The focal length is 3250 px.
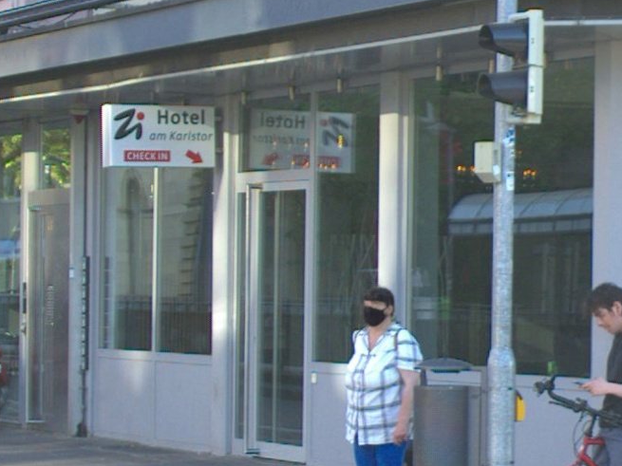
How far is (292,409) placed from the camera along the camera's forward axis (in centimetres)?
2619

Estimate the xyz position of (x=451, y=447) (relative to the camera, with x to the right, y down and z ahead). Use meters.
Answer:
(0.80, 1.21, 18.41)

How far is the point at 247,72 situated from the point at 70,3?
1.81m

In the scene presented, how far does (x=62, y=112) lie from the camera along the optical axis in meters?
31.2

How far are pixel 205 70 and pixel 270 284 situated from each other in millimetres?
1993

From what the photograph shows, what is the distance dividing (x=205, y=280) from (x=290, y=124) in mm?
3608

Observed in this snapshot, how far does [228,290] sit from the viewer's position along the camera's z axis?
30.0m

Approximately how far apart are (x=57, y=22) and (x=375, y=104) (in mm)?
3681

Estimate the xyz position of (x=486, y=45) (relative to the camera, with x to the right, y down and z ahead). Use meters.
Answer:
(1.21, -1.28, 22.35)

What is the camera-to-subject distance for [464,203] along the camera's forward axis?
927 inches

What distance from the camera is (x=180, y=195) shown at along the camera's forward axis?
28.2 m

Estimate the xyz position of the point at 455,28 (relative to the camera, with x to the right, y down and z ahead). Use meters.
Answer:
(0.93, -1.29, 20.82)

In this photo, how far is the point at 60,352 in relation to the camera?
31236 mm

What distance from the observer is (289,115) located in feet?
87.8

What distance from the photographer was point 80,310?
30.9 meters

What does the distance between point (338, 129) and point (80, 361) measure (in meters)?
7.01

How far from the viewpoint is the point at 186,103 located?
26.5m
